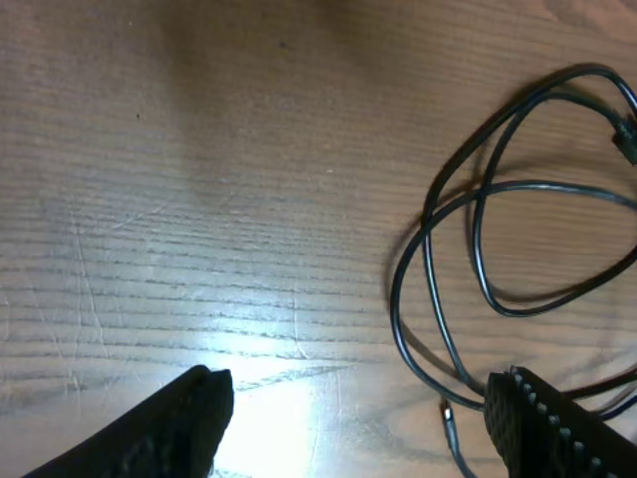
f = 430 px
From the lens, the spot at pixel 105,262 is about 18.4 cm away.
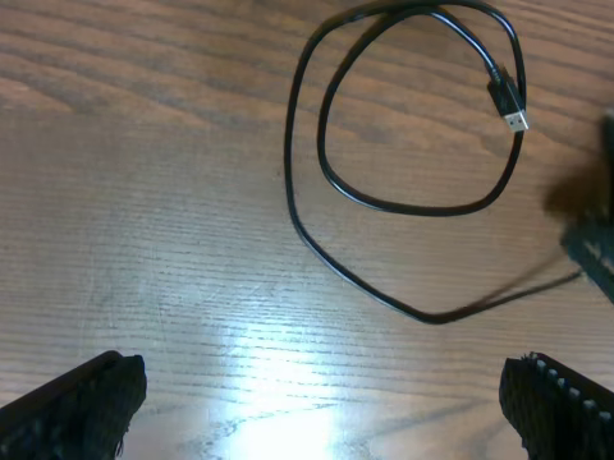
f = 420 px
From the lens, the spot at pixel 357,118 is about 24.7 cm away.
